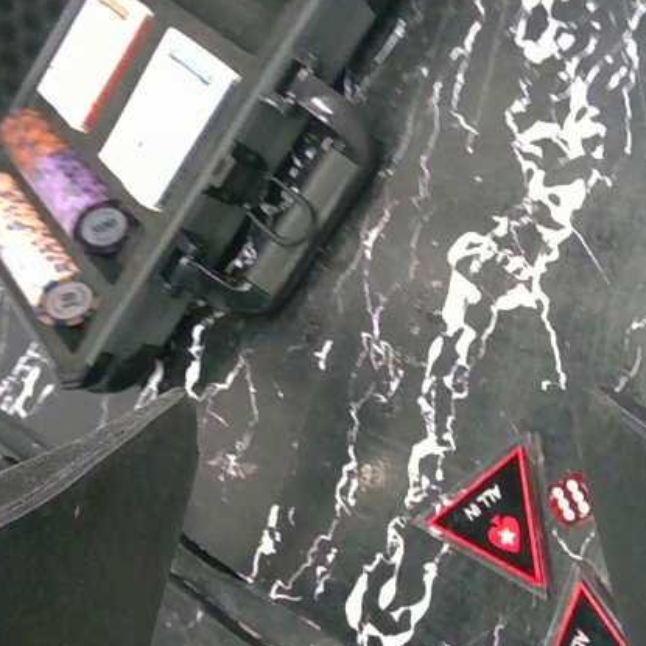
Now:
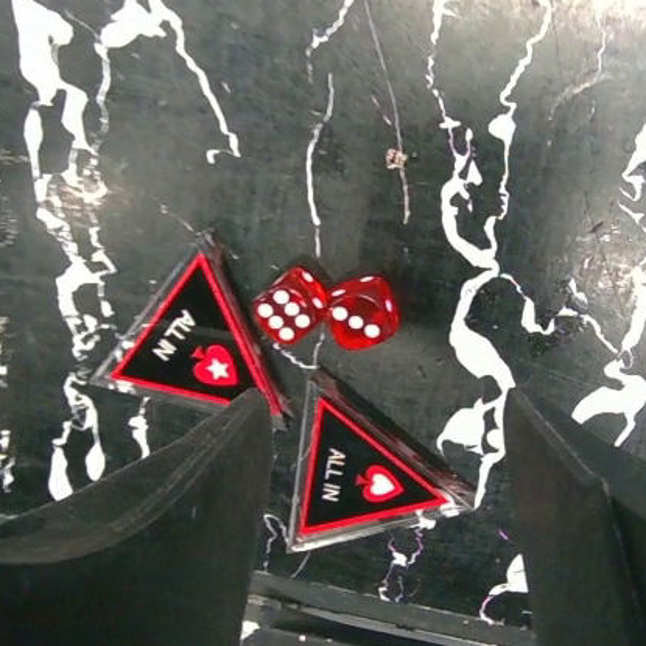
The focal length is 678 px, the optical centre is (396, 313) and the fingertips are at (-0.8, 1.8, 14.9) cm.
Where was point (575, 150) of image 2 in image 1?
out of view
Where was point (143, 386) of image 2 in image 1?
[448, 536]
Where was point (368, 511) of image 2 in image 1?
out of view
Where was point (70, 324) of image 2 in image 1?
[411, 480]
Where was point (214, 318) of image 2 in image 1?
[515, 498]
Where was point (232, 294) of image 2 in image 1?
[533, 484]
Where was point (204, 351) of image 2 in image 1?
[501, 519]
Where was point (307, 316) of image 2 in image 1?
[588, 505]
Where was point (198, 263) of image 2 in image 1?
[515, 453]
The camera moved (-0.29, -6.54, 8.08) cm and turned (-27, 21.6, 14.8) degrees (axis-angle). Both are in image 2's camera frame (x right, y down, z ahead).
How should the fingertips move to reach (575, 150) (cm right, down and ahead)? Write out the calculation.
In image 1: out of view, so can't triangulate
Estimated depth ≈ 19.1 cm
Right of the camera = (x - centre x) × depth / focal length = (575 - 396) × 19.1 / 678 = 5.0 cm
Down from the camera = (y - centre y) × depth / focal length = (150 - 313) × 19.1 / 678 = -4.6 cm
From the fingertips = (right, down, depth) - fingertips = (5.0, -4.6, 19.1) - (-0.8, 1.8, 14.9) = (5.8, -6.4, 4.2) cm
If I closed now, would that point be between the fingertips? no
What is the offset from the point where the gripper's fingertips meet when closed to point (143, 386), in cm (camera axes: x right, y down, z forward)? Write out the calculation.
In image 1: (448, 536)
Lens distortion: small
With the camera's turn undone = (448, 536) rotated by (27, -21.6, -14.8) degrees = (201, 223)
Shift in y = 223 - 386 = -163 px
Pixels from centre = 223 - 313 = -90 px
Depth = (focal length × move down - pixels from centre × move ahead) / shift = (678 × (-6.54) - (-90) × 8.08) / (-163) = (-4434.12 - (-727.2)) / (-163) = -3706.92 / (-163) = 22.7 cm
Right of the camera = (x - centre x) × depth / focal length = (143 - 396) × 22.7 / 678 = -8.5 cm
Down from the camera = (y - centre y) × depth / focal length = (386 - 313) × 22.7 / 678 = 2.4 cm
From the fingertips = (right, down, depth) - fingertips = (-8.5, 2.4, 22.7) - (-0.8, 1.8, 14.9) = (-7.7, 0.6, 7.8) cm
If I closed now, would that point be between the fingertips? no
